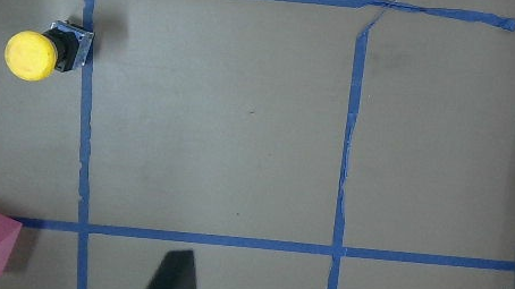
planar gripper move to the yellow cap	8.8 inches to the left, 1.7 inches up.
